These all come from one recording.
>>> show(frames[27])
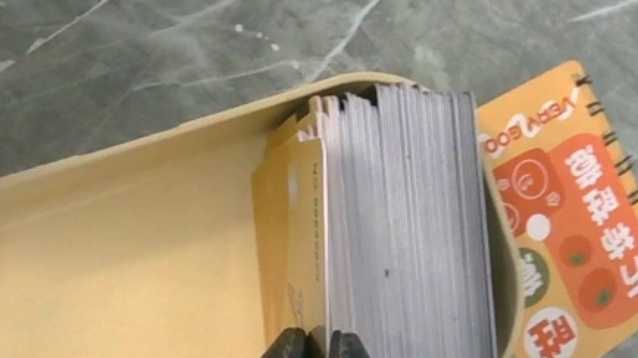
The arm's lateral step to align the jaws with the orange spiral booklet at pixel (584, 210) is 9.5 centimeters to the right.
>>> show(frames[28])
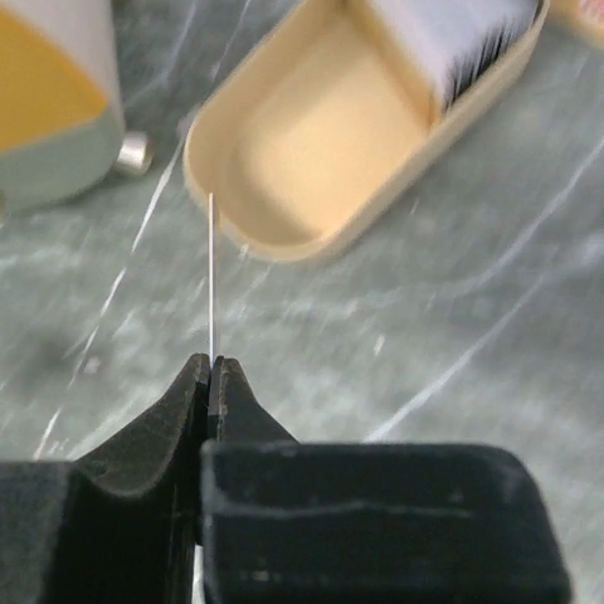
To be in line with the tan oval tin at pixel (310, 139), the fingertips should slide 4.5 centimeters to the right.
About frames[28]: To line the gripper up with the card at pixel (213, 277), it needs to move 0.9 centimeters to the left.
